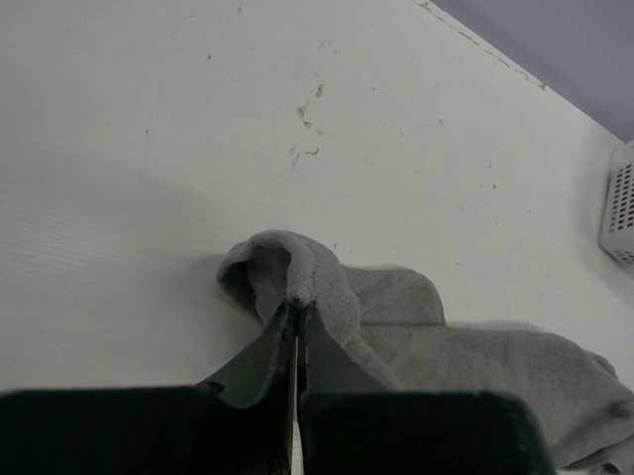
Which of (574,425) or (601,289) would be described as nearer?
(574,425)

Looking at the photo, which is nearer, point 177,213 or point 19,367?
point 19,367

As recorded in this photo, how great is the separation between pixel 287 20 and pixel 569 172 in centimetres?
46.0

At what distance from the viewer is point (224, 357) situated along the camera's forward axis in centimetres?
29.8

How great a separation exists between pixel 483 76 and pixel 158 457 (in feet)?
1.902

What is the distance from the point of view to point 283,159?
35.0cm

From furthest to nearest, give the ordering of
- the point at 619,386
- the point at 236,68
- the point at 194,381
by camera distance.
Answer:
the point at 619,386, the point at 236,68, the point at 194,381

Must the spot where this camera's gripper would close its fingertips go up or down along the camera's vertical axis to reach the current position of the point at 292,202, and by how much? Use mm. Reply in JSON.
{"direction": "up", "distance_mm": 59}

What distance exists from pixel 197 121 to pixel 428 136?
25.7cm

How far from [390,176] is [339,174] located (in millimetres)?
63

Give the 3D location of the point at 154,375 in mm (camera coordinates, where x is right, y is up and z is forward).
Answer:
(-121, -96, 273)

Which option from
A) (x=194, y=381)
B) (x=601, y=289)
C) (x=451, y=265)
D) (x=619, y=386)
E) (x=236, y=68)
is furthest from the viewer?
(x=601, y=289)

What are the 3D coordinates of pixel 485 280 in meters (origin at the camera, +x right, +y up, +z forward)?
(0.189, -0.046, 0.448)

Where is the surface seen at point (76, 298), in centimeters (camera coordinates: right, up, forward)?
(-16.7, -3.9, 25.9)

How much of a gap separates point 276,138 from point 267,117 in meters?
0.020

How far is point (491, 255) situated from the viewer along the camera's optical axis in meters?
0.460

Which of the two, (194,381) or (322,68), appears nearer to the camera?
(194,381)

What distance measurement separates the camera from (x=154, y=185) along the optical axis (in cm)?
29.4

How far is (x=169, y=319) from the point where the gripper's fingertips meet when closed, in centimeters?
17.5

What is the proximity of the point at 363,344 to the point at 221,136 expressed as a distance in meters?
0.216

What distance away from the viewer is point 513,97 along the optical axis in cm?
53.4

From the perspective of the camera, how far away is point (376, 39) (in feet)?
1.406

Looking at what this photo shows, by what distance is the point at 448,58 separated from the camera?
480mm

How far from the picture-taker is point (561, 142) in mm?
573

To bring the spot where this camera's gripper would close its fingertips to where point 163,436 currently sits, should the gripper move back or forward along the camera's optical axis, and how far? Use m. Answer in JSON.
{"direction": "back", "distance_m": 0.118}

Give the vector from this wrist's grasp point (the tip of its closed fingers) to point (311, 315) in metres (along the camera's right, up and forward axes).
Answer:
(0.004, 0.001, -0.026)

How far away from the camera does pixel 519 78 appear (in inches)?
21.56
